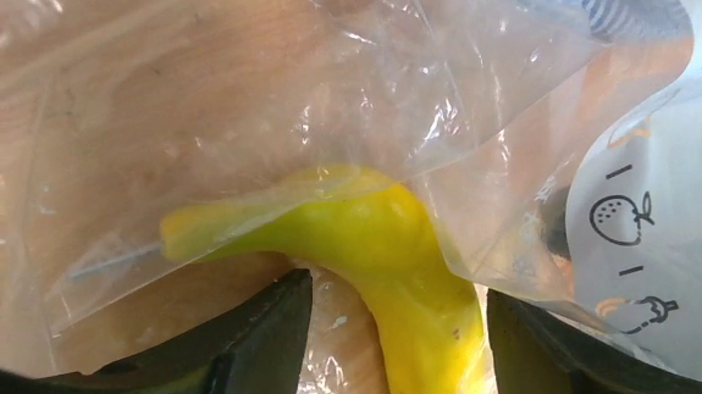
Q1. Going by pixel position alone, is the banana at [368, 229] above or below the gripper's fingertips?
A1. Above.

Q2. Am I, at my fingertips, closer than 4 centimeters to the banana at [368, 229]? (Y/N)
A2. Y.

